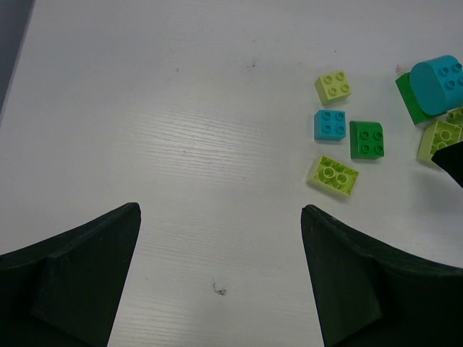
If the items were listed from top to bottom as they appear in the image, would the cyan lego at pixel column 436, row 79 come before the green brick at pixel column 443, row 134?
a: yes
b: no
a: yes
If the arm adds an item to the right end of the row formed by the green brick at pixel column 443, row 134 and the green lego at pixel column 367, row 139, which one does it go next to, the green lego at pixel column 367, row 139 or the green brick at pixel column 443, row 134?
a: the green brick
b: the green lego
a: the green brick
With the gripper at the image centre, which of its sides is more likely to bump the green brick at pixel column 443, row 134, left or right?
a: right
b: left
a: right
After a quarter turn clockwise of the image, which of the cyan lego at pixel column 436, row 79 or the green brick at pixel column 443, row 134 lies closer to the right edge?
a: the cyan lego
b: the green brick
a: the cyan lego
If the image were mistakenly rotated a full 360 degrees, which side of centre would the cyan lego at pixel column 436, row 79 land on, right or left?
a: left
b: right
b: right
